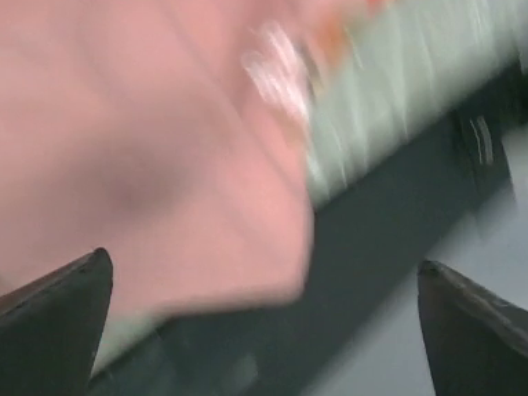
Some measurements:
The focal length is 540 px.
Query: Is the pink fabric @ 64,104 found on the right side of the jaws from the camera's view?
Result: No
Query: 0.3 m forward along the gripper axis — would that still leave it short of the pink fabric @ 64,104?
Result: No
